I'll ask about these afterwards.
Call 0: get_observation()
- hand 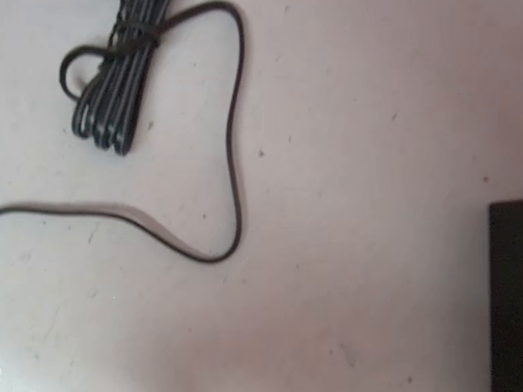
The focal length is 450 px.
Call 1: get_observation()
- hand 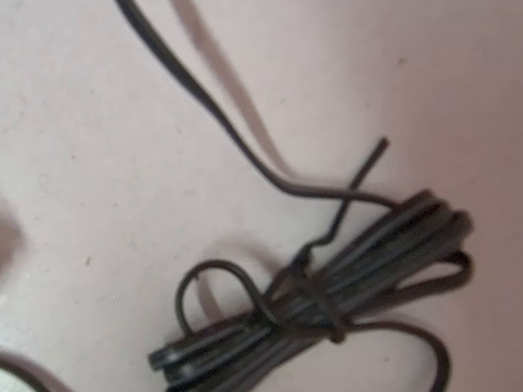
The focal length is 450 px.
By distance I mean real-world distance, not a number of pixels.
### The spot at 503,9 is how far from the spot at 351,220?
48 millimeters

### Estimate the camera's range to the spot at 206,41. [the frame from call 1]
93 millimeters

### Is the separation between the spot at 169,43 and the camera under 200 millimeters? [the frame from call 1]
yes

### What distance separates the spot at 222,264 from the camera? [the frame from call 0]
143 millimeters

